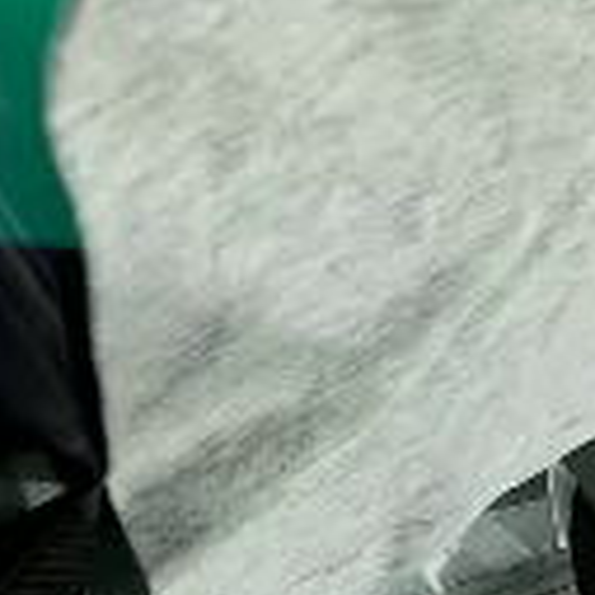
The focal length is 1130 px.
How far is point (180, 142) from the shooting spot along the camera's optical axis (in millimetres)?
156

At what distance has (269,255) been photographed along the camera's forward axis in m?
0.19

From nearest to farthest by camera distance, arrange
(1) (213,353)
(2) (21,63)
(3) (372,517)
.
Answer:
1. (2) (21,63)
2. (1) (213,353)
3. (3) (372,517)

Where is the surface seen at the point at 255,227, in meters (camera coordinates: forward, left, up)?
(0.179, 0.007, 0.011)

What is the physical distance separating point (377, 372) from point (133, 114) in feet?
0.34

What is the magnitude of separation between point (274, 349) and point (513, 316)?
74 millimetres

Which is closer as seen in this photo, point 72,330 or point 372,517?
point 72,330

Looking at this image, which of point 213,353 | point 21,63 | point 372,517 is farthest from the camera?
point 372,517

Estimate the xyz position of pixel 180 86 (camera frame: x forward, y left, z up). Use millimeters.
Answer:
(149, 15, 28)

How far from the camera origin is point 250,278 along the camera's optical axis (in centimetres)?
18.8

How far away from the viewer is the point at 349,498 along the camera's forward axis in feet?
0.90

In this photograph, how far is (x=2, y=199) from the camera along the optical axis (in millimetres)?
146

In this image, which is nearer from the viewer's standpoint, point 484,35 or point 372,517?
point 484,35

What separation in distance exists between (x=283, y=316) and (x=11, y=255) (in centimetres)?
6.1

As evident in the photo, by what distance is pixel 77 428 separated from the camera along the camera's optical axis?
0.19 m

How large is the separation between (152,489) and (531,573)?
0.831ft

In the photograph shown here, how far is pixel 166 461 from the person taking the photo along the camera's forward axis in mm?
212

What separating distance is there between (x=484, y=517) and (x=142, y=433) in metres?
0.18

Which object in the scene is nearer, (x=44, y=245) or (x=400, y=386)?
(x=44, y=245)

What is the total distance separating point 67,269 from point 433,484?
167 mm

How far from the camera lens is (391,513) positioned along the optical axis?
299 millimetres

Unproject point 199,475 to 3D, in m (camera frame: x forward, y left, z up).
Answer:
(0.222, 0.019, -0.035)

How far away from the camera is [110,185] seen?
15.4 cm
